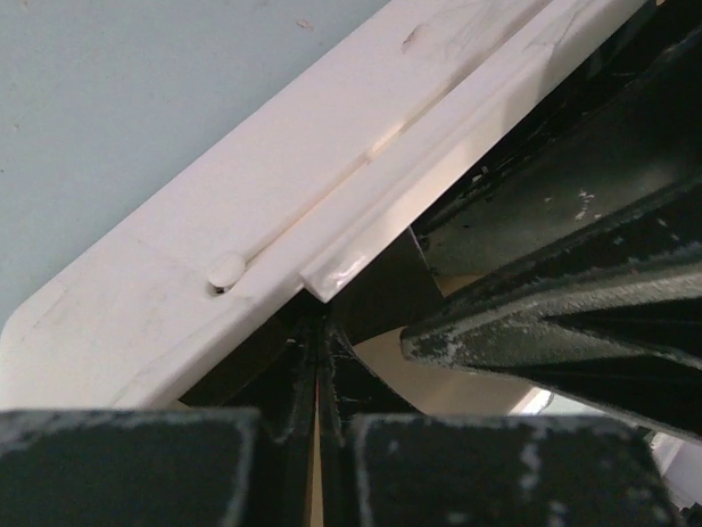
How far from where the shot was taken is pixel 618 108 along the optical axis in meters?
0.097

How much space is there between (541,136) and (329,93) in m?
0.048

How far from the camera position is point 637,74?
9.8 centimetres

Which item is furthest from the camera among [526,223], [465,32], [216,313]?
[526,223]

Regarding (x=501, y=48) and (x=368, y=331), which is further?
(x=368, y=331)

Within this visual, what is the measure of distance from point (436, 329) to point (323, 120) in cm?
5.0

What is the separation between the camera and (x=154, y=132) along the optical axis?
0.353ft

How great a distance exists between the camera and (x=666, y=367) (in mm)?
108

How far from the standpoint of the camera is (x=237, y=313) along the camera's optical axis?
0.073 meters

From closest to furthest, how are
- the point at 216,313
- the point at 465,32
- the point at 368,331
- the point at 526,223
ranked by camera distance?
the point at 216,313, the point at 465,32, the point at 526,223, the point at 368,331

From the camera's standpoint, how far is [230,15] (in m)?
0.106

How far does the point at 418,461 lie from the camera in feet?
0.107

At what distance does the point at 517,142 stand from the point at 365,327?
0.210 feet

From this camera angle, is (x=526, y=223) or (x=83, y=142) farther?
(x=526, y=223)

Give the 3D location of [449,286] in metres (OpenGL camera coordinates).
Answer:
(0.028, -0.007, -0.143)

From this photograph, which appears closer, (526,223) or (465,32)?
(465,32)

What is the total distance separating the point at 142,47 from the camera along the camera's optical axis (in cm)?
9.9

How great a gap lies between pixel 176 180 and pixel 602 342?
97mm

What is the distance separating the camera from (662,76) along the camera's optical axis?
91 millimetres

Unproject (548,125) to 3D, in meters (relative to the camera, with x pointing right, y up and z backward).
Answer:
(0.044, 0.031, -0.111)

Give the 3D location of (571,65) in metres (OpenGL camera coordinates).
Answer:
(0.037, 0.034, -0.085)

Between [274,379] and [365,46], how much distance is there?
0.078 metres

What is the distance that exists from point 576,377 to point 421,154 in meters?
0.068
